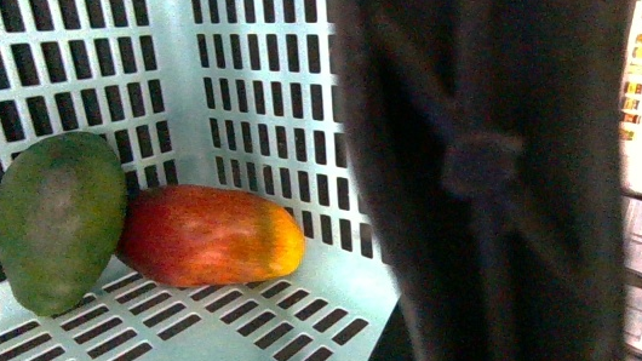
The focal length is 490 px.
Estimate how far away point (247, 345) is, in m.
0.270
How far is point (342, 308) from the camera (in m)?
0.308
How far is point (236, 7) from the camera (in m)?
0.275
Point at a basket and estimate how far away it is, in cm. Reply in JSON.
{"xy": [165, 27], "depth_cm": 29.7}
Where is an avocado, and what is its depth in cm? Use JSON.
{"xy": [63, 190], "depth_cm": 24.0}
